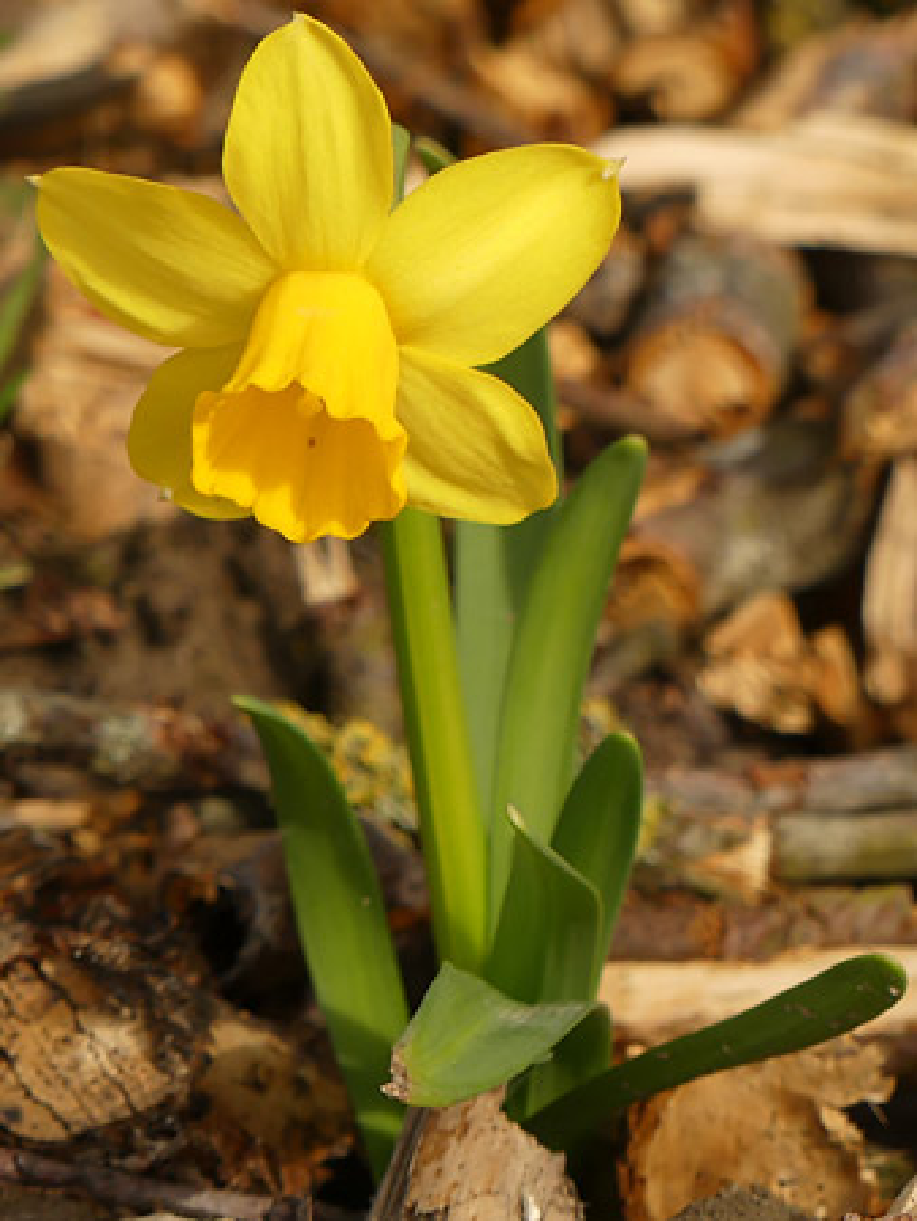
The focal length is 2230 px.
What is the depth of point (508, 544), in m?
0.281
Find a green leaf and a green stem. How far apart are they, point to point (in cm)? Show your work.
Green leaf: pixel (340, 921), depth ≈ 27.0 cm
Green stem: pixel (438, 733), depth ≈ 25.5 cm
Offset in the image plane ≈ 2.6 cm
Depth offset = 27.0 − 25.5 = 1.5 cm
Total distance = √(offset in the image plane² + depth offset²) = √(2.6² + 1.5²) = 3.0 cm
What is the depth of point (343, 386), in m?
0.219
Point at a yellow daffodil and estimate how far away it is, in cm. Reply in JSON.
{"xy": [337, 305], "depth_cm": 22.2}
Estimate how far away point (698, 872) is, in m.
0.328
